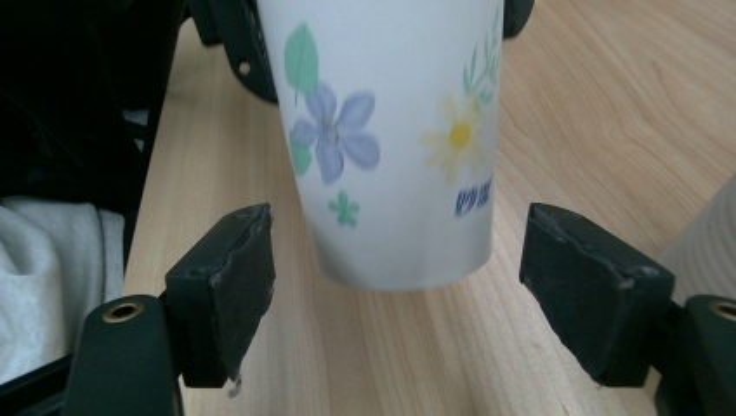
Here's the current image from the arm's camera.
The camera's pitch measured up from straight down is 37°.
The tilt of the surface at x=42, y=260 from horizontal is 33°.
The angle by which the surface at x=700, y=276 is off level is 89°.
